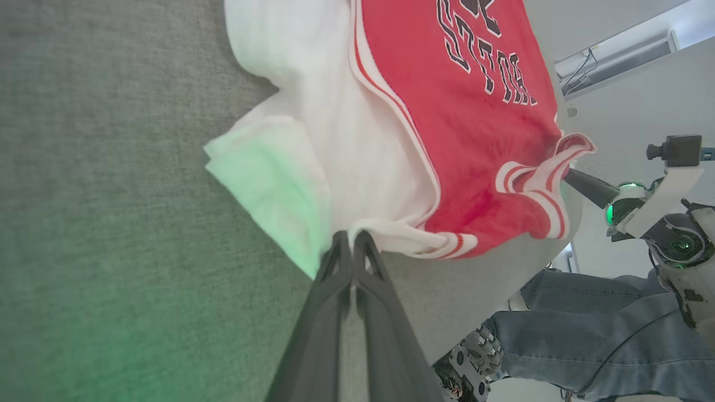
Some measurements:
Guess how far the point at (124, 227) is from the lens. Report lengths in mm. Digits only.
83
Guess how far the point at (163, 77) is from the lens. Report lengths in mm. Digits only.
92
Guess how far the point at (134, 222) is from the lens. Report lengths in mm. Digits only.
85
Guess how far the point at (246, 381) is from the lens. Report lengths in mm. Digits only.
102
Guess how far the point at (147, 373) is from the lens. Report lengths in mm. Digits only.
84
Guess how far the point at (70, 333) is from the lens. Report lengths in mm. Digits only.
73
